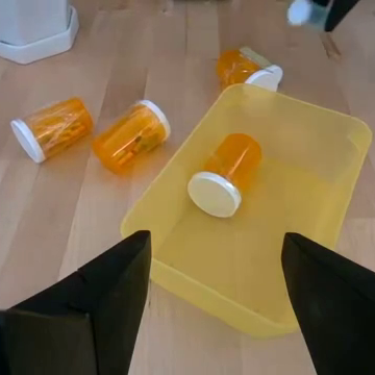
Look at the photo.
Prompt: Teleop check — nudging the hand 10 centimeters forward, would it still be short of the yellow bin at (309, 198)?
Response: yes

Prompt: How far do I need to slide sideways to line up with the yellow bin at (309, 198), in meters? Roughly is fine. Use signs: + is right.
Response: 0.10

